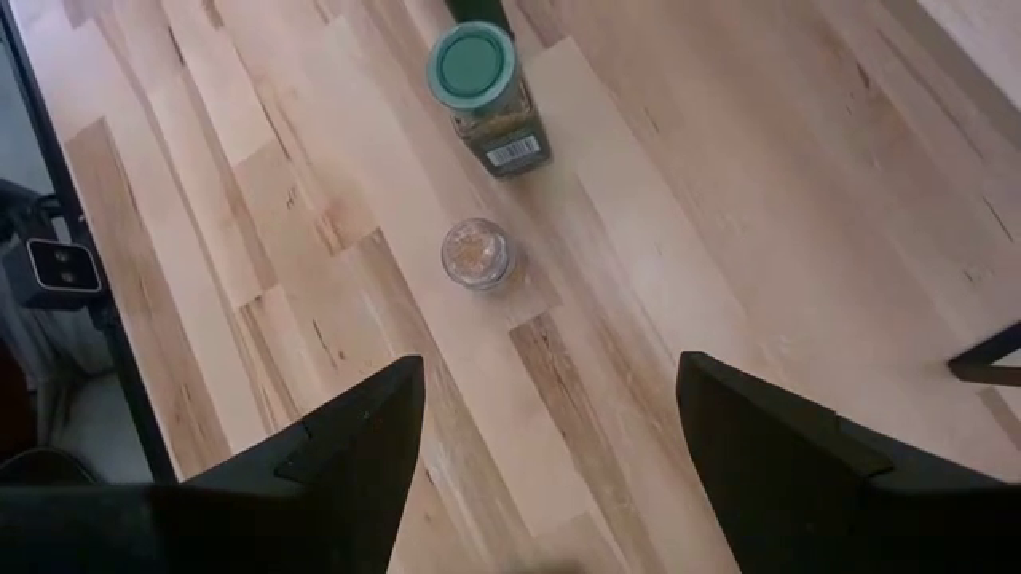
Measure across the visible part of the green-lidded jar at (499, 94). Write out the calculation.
Physical span ≈ 3.9 cm
Edges: (452, 112), (526, 85)
Span in pixels = √((526 − 452)² + (112 − 85)²) = 79 px
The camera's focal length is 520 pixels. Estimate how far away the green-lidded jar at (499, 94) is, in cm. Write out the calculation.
Depth = focal length × physical span / span in pixels = 520 × 3.9 / 79 = 25.7 cm
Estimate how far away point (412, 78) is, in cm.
37.4
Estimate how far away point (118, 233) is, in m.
0.42
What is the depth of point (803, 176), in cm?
30.8
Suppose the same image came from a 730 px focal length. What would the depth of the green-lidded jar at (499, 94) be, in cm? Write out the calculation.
Depth = focal length × physical span / span in pixels = 730 × 3.9 / 79 = 36.0 cm
